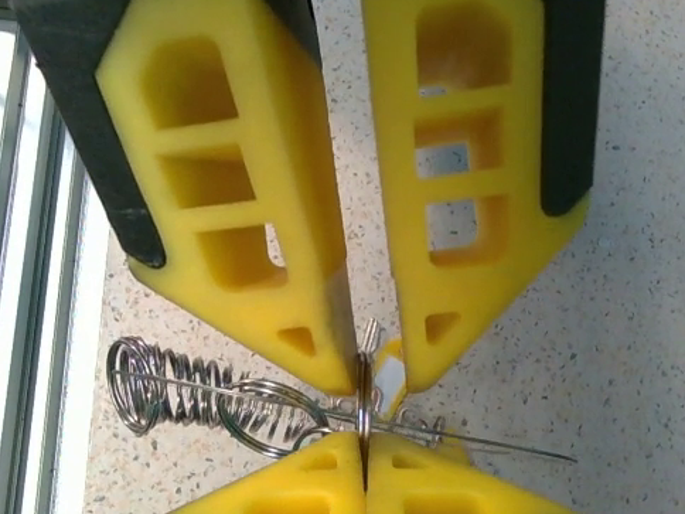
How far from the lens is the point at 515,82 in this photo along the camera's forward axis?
0.063m

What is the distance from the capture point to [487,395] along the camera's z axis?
297 mm

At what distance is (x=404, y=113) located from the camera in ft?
0.213

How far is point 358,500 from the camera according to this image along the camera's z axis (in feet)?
0.224

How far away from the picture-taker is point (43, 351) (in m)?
0.273

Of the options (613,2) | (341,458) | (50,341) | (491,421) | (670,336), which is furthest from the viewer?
(613,2)

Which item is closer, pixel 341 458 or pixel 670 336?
pixel 341 458

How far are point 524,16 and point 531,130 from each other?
0.043ft

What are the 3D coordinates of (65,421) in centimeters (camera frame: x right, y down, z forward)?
(-13.2, 7.8, 26.6)

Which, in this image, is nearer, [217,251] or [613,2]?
[217,251]

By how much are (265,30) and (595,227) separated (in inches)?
12.10

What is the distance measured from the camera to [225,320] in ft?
0.264

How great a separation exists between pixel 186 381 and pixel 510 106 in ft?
0.801

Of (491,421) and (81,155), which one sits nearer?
(81,155)

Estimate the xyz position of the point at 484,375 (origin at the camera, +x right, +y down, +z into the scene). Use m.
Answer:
(0.078, 0.065, 0.299)

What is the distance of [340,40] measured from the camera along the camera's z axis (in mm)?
331

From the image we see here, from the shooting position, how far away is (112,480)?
0.861 feet

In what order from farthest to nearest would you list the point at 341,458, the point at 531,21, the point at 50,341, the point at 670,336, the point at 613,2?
the point at 613,2
the point at 670,336
the point at 50,341
the point at 341,458
the point at 531,21

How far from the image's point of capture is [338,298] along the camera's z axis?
8.8cm

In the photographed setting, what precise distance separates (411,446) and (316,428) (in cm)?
19.6

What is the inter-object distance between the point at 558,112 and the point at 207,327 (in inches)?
9.62

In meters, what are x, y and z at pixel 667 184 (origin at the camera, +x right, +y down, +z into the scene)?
(0.206, -0.046, 0.342)

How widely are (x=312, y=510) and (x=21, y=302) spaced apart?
0.841ft
